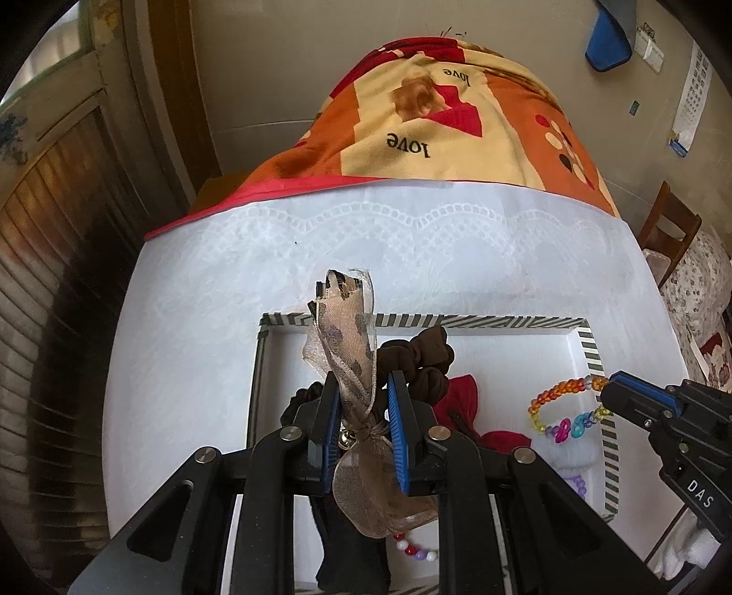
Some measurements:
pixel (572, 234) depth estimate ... 28.7 cm
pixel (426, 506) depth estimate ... 9.5 cm
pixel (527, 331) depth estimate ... 25.5 cm
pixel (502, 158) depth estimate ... 28.6 cm
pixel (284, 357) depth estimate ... 23.2 cm
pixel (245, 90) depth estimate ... 39.6 cm
